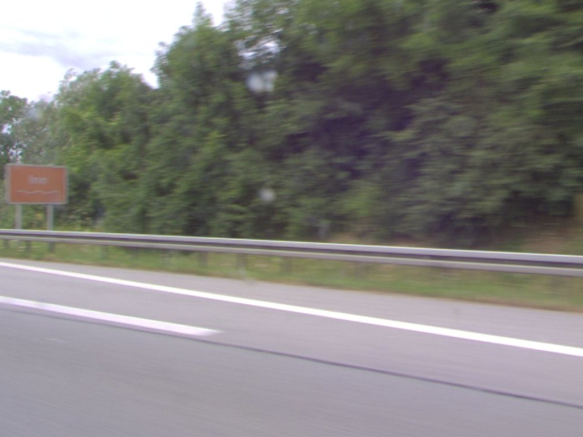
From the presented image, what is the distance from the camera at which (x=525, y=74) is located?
12779 millimetres

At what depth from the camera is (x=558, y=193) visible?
13486mm

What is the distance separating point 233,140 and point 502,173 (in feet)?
29.9

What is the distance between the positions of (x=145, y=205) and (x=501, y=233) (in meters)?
12.0

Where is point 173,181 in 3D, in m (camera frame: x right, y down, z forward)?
(-3.64, -1.16, 20.21)

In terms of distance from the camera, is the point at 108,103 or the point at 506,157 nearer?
the point at 506,157

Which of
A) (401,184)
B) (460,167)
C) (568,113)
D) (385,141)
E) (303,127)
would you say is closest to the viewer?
(568,113)

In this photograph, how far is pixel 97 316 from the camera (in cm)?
924

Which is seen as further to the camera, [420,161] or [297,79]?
[297,79]

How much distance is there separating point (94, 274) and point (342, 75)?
7.31 meters

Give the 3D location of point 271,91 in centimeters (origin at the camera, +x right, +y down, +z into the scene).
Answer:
(-54, -367, 1839)

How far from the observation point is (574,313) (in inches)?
316

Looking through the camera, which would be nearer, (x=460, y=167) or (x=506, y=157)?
(x=506, y=157)

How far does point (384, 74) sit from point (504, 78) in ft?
9.84

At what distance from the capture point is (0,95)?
78387 millimetres

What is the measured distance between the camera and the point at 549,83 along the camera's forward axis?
12.3m

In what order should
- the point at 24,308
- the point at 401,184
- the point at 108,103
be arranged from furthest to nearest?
the point at 108,103 > the point at 401,184 > the point at 24,308

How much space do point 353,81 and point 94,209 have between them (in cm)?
1665

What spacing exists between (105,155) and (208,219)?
25.4ft

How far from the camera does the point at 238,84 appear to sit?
64.7 feet

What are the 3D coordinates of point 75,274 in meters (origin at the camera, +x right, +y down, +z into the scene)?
(-4.70, 1.20, 14.63)

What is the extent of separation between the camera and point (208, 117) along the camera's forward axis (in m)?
19.7

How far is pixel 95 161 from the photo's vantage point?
84.4ft
